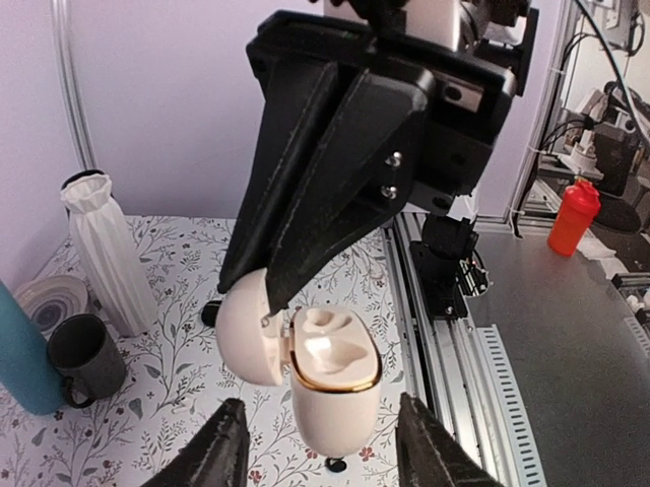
What is the depth value of the charging case at (330,401)?
7.3 centimeters
Find the distance between pixel (466,246) and the charging case at (330,401).
48.6 centimeters
When you look at this photo, can you tell me which of the two, pixel (375,197) or pixel (519,202), is positioned farther away from the camera that took it?
pixel (519,202)
Estimate depth: pixel (191,247).
65.0 centimeters
What's the depth to pixel (515,246)?
69.0 centimeters
In this image, which is closer: pixel (90,158) or pixel (360,230)?
pixel (360,230)
